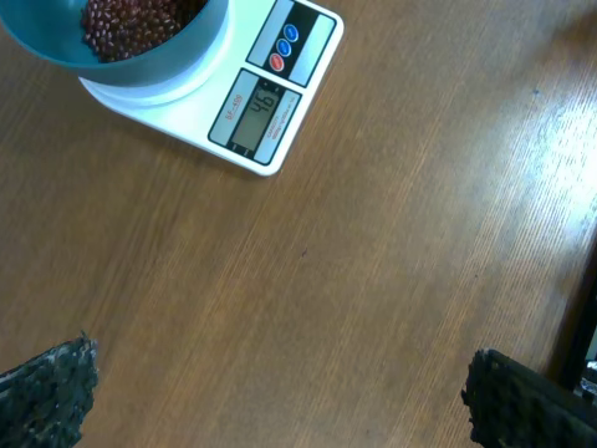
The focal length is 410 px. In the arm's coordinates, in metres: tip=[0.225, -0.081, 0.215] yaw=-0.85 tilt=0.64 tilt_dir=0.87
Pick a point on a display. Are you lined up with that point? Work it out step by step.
Display: at (260, 107)
Where the gripper would land, going straight down: (317, 317)
Offset right in the image: about -0.046 m
Offset up in the image: about 0.168 m
Image right, in the arm's axes = (cos(yaw), sin(yaw)) = (cos(-0.85), sin(-0.85)) = (0.660, -0.751)
Image up, in the arm's axes = (-sin(yaw), cos(yaw)) = (0.751, 0.660)
Move = offset right * image right + offset up * image up = -0.046 * (0.660, -0.751) + 0.168 * (0.751, 0.660) = (0.096, 0.145) m
Target = tip + move = (0.225, -0.081) + (0.096, 0.145) = (0.321, 0.064) m
Distance to move = sqrt(0.096^2 + 0.145^2) = 0.174 m
Lined up (within 0.02 m)? 0.174 >= 0.02, so no
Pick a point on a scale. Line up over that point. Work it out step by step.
Scale: at (230, 106)
Where the gripper would land, going straight down: (317, 317)
Offset right in the image: about -0.070 m
Offset up in the image: about 0.168 m
Image right, in the arm's axes = (cos(yaw), sin(yaw)) = (cos(-0.85), sin(-0.85)) = (0.660, -0.751)
Image up, in the arm's axes = (-sin(yaw), cos(yaw)) = (0.751, 0.660)
Move = offset right * image right + offset up * image up = -0.070 * (0.660, -0.751) + 0.168 * (0.751, 0.660) = (0.080, 0.163) m
Target = tip + move = (0.225, -0.081) + (0.080, 0.163) = (0.305, 0.082) m
Distance to move = sqrt(0.080^2 + 0.163^2) = 0.182 m
Lined up before moving (within 0.02 m)? 0.182 >= 0.02, so no
